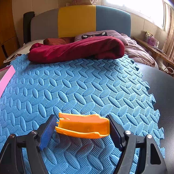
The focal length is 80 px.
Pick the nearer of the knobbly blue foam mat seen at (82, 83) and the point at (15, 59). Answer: Looking at the knobbly blue foam mat seen at (82, 83) and the point at (15, 59), the camera sits closer to the knobbly blue foam mat seen at (82, 83).
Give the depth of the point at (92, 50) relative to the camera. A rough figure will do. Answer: From the look of it, the point at (92, 50) is 213 mm from the camera.
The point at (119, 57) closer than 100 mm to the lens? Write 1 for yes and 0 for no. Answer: 0
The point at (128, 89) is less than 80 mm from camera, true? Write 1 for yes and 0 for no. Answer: 0
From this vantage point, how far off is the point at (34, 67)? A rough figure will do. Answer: The depth at the point at (34, 67) is 215 mm.
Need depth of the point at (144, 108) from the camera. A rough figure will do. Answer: The distance from the camera to the point at (144, 108) comes out to 136 mm.
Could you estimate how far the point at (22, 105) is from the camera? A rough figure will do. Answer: Relative to the camera, the point at (22, 105) sits at a depth of 123 mm.
